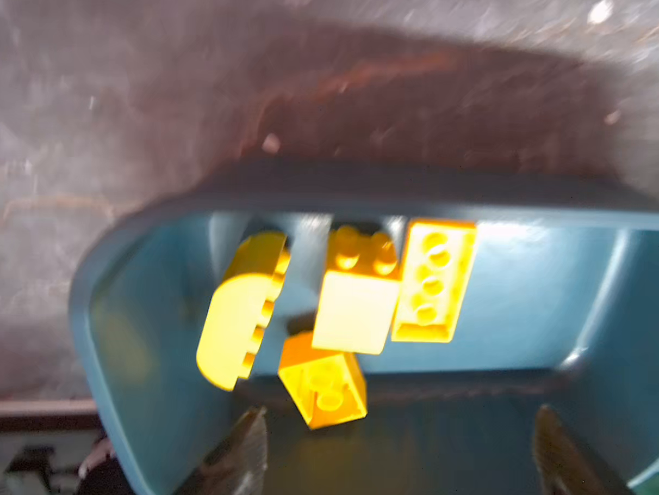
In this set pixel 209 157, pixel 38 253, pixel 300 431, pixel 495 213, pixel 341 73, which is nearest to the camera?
pixel 495 213

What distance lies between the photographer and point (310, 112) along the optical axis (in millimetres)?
152

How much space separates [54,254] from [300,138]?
12.4 cm

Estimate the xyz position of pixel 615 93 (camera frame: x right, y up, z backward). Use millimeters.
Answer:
(125, 63, -137)

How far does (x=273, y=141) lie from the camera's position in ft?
0.524

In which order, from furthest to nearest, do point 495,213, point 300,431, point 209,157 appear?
point 300,431
point 209,157
point 495,213

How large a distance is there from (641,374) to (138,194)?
0.848 feet

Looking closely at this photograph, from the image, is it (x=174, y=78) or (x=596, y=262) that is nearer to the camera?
(x=174, y=78)

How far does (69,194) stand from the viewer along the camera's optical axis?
7.01 inches

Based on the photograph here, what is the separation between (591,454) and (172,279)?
0.507 ft

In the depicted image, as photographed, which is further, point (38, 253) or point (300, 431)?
point (300, 431)

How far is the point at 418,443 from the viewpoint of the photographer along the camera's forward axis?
0.688 feet

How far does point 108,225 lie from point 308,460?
0.479 feet

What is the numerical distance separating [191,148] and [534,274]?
6.96 inches

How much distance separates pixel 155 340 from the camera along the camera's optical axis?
16.4 cm

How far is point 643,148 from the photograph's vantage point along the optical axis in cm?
14.7

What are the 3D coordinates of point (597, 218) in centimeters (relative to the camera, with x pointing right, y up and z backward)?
(7.9, 0.8, -9.5)

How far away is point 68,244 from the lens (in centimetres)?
19.1

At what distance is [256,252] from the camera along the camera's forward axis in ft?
0.551

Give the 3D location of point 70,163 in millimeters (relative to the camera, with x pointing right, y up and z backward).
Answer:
(-102, 33, -171)

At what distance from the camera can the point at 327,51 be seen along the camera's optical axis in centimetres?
14.0

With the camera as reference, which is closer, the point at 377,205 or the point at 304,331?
the point at 377,205

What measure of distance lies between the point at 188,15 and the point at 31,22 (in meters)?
0.052
